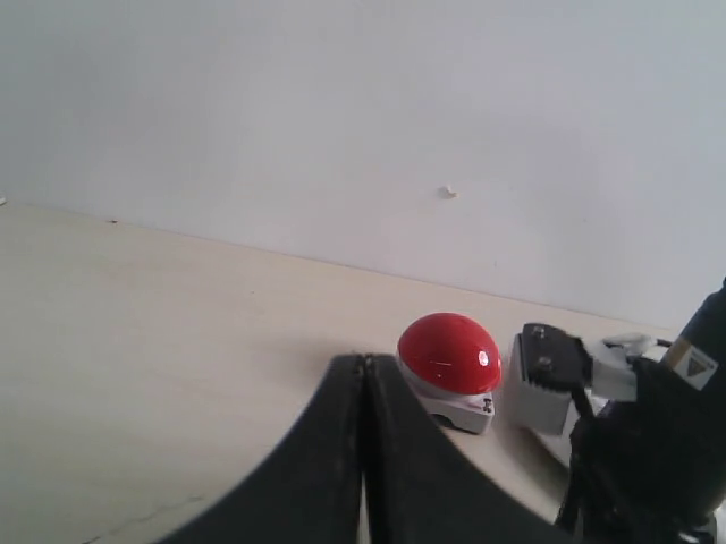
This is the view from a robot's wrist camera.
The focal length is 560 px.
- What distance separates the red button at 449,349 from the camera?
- About 44.6 cm from the camera.
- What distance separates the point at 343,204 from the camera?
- About 63.7 cm from the camera.
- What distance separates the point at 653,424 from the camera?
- About 22.8 cm from the camera.
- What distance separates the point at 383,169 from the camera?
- About 61.5 cm from the camera.
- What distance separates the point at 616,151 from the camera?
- About 60.1 cm from the camera.
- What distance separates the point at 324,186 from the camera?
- About 62.6 cm from the camera.
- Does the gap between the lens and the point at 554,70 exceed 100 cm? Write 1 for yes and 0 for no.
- 0
